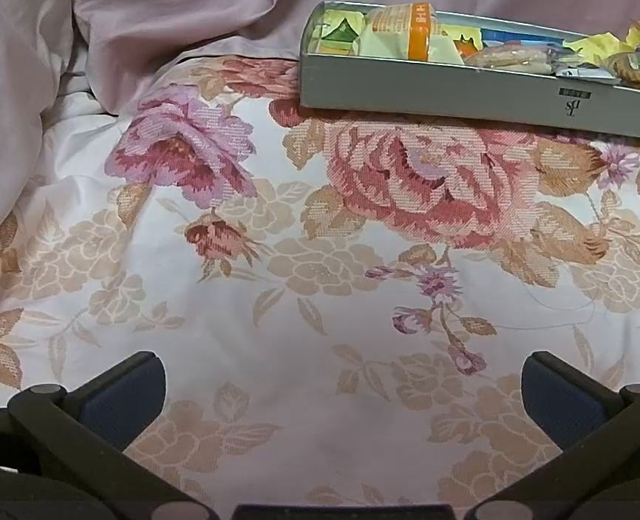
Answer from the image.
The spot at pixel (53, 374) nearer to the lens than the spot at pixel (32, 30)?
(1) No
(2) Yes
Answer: 2
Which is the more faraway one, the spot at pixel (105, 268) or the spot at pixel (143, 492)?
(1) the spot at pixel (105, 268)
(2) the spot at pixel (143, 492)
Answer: 1
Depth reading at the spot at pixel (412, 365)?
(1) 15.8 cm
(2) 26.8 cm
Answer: 2
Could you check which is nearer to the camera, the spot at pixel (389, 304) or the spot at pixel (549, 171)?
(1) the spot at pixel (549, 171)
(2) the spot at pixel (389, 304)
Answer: 2
